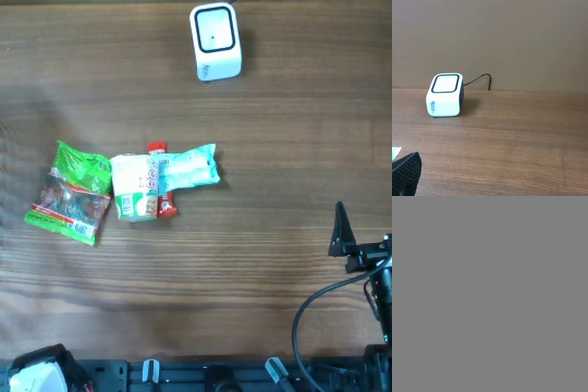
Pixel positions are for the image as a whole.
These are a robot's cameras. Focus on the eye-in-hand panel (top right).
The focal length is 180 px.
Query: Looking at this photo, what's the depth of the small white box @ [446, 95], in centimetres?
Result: ~48.4 cm
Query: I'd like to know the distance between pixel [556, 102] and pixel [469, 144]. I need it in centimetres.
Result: ~30.3 cm
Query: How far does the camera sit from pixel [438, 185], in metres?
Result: ~0.301 m
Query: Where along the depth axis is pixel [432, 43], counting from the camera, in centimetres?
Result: ~61.5 cm
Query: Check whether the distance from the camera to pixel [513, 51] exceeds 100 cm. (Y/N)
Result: N
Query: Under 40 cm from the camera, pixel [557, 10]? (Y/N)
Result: N
